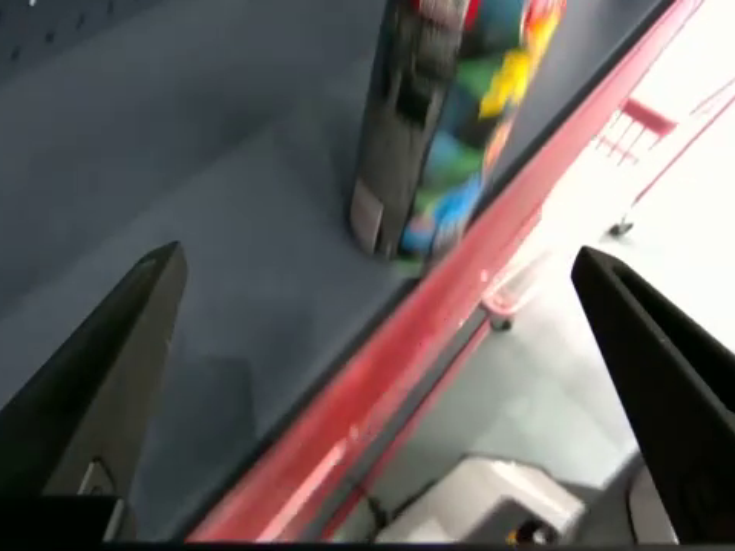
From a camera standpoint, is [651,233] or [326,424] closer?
[326,424]

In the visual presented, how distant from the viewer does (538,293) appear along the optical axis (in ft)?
4.703

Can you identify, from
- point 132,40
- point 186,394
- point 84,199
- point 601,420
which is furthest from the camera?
point 601,420

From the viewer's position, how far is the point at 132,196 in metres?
0.296

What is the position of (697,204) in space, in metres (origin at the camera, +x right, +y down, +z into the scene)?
(1.015, -0.219, 1.597)

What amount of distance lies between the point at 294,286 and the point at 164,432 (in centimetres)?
9.7

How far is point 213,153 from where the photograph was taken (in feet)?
1.049

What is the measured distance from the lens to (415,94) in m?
0.207

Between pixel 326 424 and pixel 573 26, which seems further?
pixel 573 26

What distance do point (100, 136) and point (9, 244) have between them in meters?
0.090

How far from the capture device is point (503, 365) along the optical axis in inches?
51.83

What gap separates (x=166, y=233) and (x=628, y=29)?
1.350ft

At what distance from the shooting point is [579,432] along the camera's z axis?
4.206 ft

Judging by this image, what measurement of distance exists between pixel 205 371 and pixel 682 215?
169.2 cm

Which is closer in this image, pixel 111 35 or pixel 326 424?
pixel 326 424

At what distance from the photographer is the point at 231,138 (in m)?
0.328

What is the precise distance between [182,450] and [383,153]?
0.539 feet

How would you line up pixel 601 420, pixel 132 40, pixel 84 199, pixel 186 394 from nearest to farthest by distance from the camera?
pixel 186 394, pixel 84 199, pixel 132 40, pixel 601 420

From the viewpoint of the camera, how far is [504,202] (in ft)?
1.066

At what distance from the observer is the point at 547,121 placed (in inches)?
14.28

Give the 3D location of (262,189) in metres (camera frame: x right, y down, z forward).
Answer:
(-0.064, -0.053, 0.308)

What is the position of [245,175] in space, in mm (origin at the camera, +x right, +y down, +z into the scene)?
(-76, -62, 313)

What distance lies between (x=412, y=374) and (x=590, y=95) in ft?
0.846
